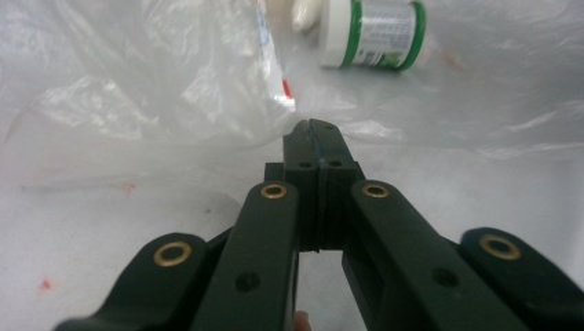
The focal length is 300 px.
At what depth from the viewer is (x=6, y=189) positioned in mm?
125

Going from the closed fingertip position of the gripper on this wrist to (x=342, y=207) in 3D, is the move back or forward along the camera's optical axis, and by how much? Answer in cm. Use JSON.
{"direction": "back", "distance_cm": 1.8}

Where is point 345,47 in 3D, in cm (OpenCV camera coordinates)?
(3.0, -6.6, 16.7)

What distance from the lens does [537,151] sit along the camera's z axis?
163 millimetres

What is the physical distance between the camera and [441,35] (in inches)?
8.70

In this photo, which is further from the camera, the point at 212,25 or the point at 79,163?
the point at 212,25

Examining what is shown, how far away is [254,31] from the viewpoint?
0.614 feet

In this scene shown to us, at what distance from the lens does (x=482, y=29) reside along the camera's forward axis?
225 mm

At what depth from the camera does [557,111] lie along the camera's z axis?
18.0 centimetres

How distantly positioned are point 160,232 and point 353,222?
0.082 m

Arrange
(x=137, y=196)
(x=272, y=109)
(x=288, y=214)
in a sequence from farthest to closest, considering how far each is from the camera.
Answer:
(x=272, y=109)
(x=137, y=196)
(x=288, y=214)

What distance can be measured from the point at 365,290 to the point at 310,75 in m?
0.137

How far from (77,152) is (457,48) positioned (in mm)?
243

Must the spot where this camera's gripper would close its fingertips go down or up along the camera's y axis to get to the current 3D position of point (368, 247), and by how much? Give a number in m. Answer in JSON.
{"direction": "down", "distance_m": 0.024}

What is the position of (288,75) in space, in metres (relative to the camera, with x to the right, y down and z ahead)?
(-0.002, -0.054, 0.179)

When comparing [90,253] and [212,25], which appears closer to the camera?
[90,253]

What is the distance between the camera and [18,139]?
0.140 m

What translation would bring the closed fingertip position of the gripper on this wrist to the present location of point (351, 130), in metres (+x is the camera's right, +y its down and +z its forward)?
(0.027, -0.014, 0.052)

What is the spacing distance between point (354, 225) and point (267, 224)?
0.94 inches

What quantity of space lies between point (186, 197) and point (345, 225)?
0.074 m

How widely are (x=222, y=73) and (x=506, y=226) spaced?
165 millimetres

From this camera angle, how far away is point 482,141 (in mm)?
164

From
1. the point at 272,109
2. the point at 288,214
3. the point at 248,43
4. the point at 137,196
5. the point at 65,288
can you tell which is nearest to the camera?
the point at 288,214

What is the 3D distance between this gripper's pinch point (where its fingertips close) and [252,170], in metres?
0.041

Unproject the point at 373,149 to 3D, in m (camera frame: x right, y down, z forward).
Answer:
(0.042, -0.008, 0.154)

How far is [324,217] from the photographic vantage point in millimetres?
91

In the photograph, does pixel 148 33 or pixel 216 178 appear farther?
pixel 148 33
